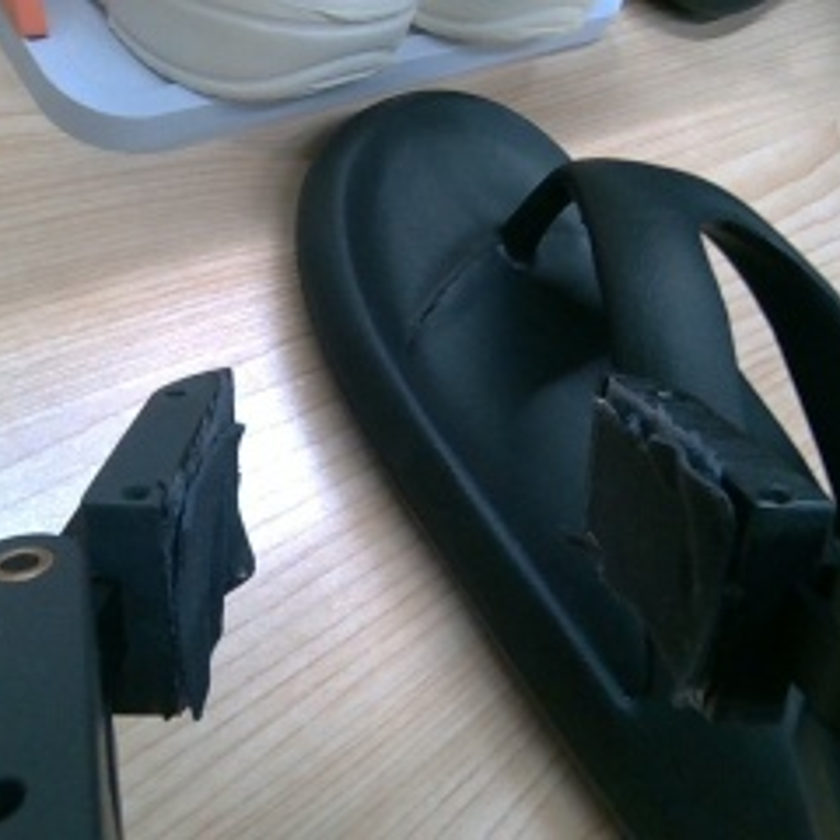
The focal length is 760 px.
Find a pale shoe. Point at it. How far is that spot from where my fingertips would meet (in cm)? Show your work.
Where the fingertips would meet: at (407, 433), depth ~ 11.2 cm
Pale shoe: at (239, 47), depth ~ 18.8 cm
Forward = object depth - fingertip depth = 18.8 - 11.2 = 7.6 cm
Right of the fingertips ~ -3.5 cm
Down from the fingertips ~ -9.4 cm
Straight-line distance = sqrt(forward**2 + right**2 + down**2) = sqrt(7.6**2 + (-3.5)**2 + (-9.4)**2) = 12.6 cm
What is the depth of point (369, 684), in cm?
16.3
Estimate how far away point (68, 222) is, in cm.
18.6
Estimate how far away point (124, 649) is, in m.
0.077
